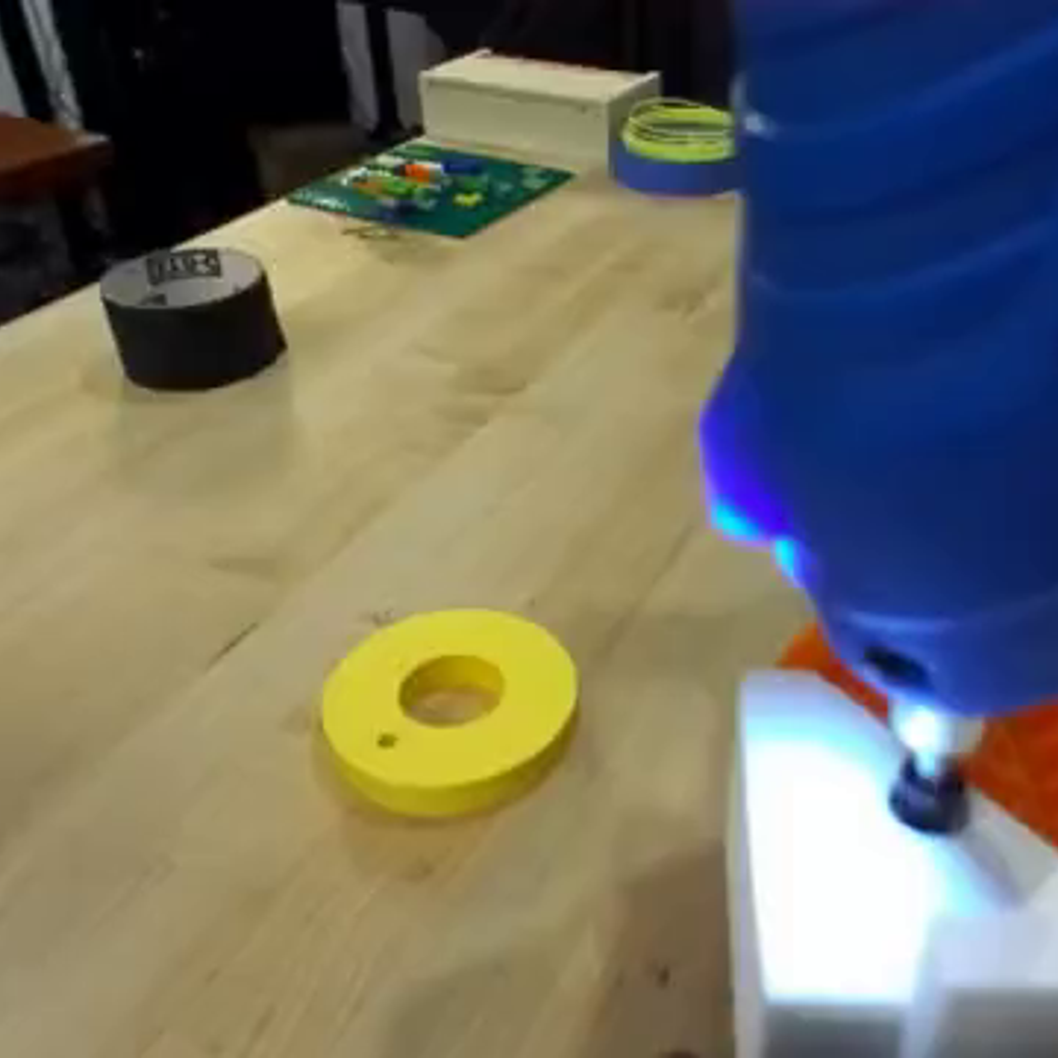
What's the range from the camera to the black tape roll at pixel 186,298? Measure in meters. 0.588 m.
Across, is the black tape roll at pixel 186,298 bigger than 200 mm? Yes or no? No.
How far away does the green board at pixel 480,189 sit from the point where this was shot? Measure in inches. 33.7 in.
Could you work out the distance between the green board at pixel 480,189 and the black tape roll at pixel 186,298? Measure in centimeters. 32.5 cm.
